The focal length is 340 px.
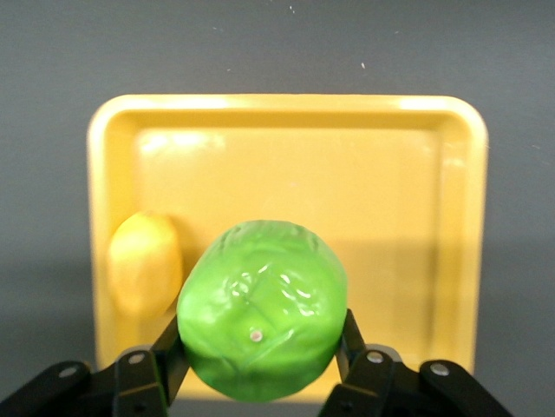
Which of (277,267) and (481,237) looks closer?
(277,267)

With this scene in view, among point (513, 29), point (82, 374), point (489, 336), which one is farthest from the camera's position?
point (489, 336)

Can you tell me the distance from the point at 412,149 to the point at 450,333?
165 mm

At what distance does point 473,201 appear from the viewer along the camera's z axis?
275 millimetres

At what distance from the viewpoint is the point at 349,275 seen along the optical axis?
308 millimetres

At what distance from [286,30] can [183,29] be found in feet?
0.299

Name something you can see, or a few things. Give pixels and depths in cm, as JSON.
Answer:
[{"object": "apple", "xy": [262, 307], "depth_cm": 12.6}]

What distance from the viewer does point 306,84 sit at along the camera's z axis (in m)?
0.296

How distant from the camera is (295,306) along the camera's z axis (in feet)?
0.415

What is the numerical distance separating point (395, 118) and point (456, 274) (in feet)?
0.468

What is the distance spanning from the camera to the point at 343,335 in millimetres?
132

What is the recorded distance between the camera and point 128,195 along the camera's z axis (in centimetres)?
29.9

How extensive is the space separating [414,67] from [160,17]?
0.228m

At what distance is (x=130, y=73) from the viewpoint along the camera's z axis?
0.979ft

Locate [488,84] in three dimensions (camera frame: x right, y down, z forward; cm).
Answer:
(18.4, -11.0, 29.2)

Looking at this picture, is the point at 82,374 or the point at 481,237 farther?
the point at 481,237

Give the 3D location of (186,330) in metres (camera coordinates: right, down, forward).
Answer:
(-0.037, 0.047, 0.131)

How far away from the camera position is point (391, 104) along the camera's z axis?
0.882 ft
